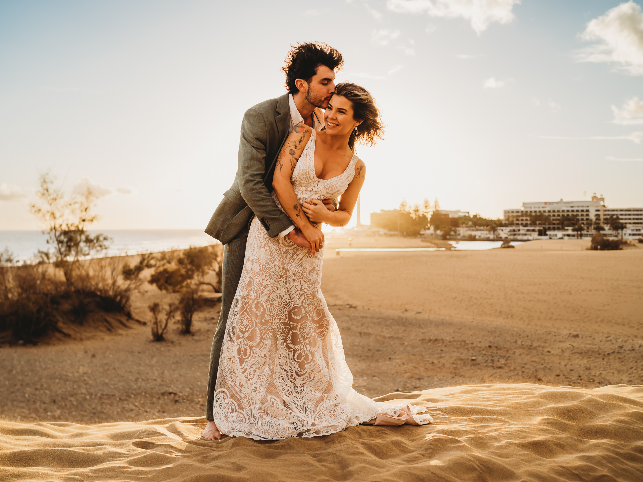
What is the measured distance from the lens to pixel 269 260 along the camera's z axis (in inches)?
107

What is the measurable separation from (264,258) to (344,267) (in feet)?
72.5

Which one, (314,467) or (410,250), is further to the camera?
(410,250)

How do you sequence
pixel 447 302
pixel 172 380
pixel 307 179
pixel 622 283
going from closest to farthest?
pixel 307 179, pixel 172 380, pixel 447 302, pixel 622 283

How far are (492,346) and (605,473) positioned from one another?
7008 millimetres

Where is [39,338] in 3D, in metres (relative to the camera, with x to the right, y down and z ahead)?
(-5.51, 1.90, 7.56)

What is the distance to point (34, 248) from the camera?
44.0 m

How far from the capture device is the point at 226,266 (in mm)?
2870

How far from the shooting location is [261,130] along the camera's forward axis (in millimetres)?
2633

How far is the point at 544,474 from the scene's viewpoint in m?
2.10

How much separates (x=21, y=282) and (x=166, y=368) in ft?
13.3

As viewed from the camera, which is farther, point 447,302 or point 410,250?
point 410,250

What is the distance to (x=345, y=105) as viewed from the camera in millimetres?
2586

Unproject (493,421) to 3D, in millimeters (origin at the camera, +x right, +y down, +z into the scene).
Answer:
(1280, 1345, 2991)

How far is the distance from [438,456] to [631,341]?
948 cm

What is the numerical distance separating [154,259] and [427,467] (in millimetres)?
12208

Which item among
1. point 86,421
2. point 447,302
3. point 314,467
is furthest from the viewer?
point 447,302

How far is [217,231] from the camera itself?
2.88 meters

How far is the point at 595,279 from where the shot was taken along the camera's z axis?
19276 mm

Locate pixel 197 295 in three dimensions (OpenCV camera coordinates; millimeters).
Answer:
(-3746, 1637, 11796)

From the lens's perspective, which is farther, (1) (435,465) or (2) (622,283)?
(2) (622,283)

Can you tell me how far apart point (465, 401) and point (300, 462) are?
6.44 feet

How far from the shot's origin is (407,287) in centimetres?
1807
